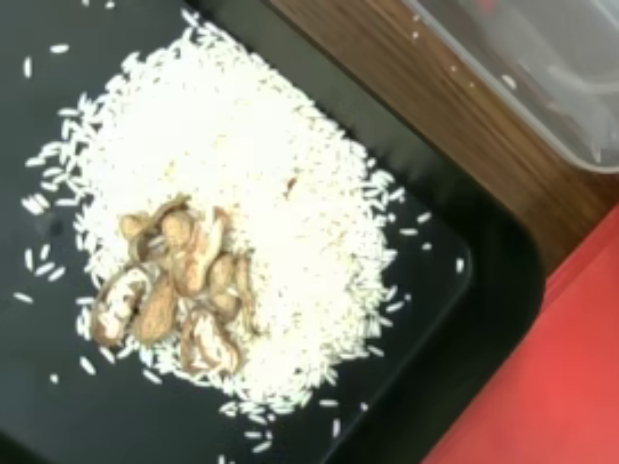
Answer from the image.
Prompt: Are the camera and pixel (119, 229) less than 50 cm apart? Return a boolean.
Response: True

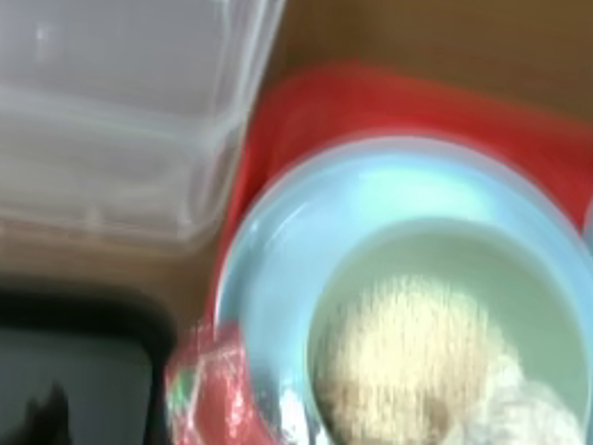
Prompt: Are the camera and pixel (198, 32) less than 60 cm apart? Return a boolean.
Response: True

